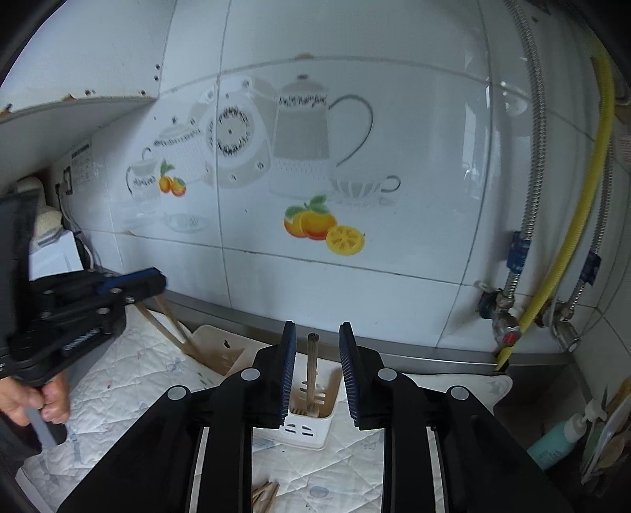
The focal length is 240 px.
<question>In three-dimensional space, how far apart are the surface at (197, 303) and the surface at (385, 405) (millimeters)? A rough figure will do.</question>
<answer>About 403 mm</answer>
<question>Now find how far the surface at (403, 187) is from the surface at (502, 274). I need it in millimeters. A rough figure will do.</question>
<answer>About 174 mm</answer>
<question>I need to know which of the surface at (256, 135) and the surface at (197, 303) is farther from the camera.</question>
<answer>The surface at (197, 303)</answer>
<question>Along the viewing direction, how far away is the surface at (471, 144) (millimeters)? A rough figure will do.</question>
<answer>About 197 mm</answer>
<question>How much deeper does the surface at (428, 102) sit in the image than the surface at (385, 405) (millimeters)? A rough figure will do.</question>
<answer>About 121 mm</answer>
